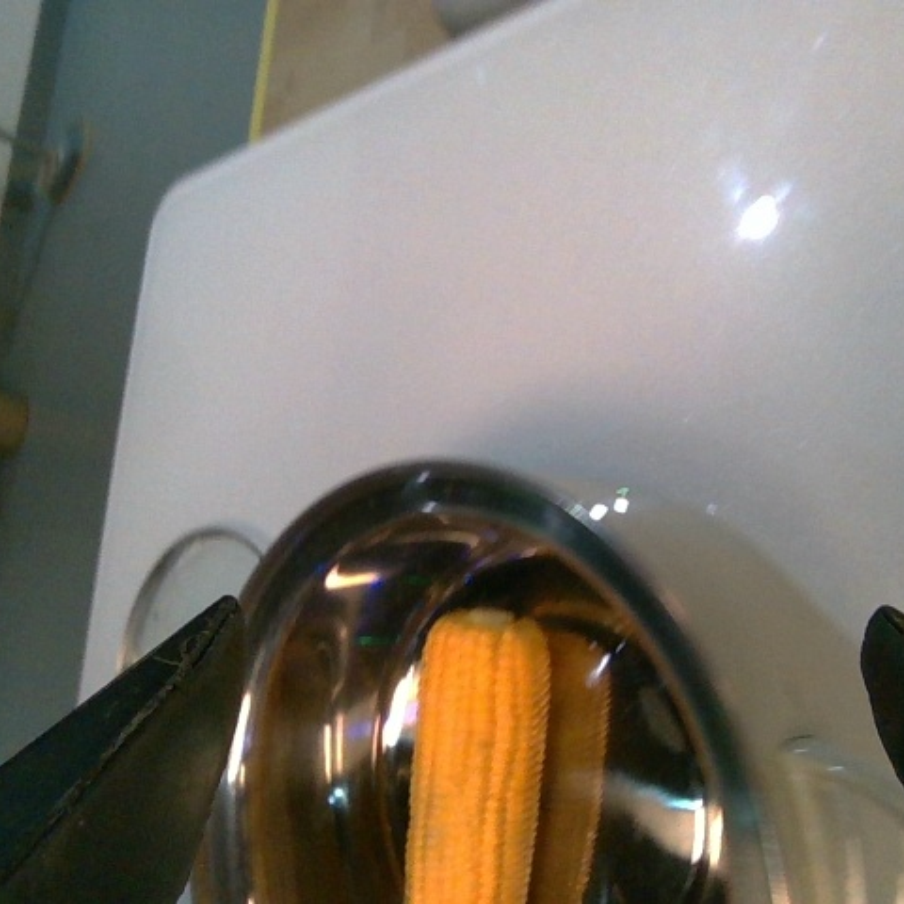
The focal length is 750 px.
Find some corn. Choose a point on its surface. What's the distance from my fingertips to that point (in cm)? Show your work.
Where the fingertips would meet: at (551, 629), depth ≈ 10.0 cm
Corn: at (484, 667), depth ≈ 28.4 cm
Forward = object depth − fingertip depth = 28.4 − 10.0 = 18.4 cm
Right of the fingertips ≈ -1.1 cm
Down from the fingertips ≈ 5.6 cm
Straight-line distance = √(forward² + right² + down²) = √(18.4² + (-1.1)² + 5.6²) = 19.3 cm
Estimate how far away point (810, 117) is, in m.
0.344
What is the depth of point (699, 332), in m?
0.357
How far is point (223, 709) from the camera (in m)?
0.092
